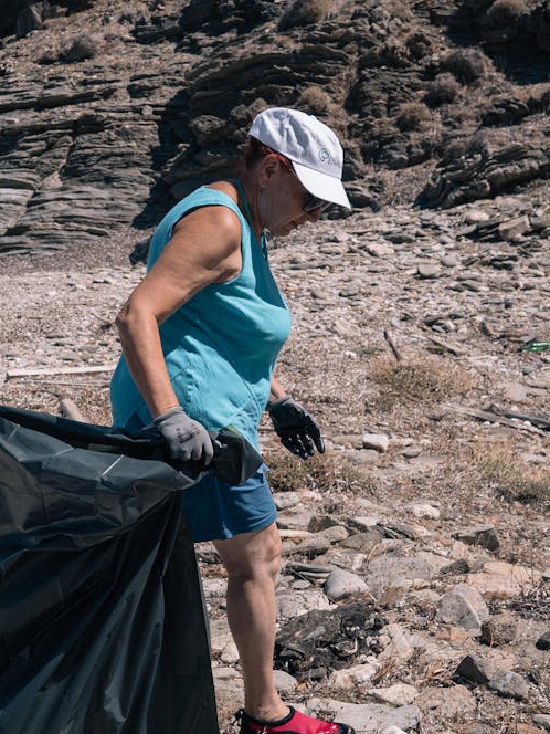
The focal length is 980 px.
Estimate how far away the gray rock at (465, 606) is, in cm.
407.4
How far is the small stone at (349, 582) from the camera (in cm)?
428.9
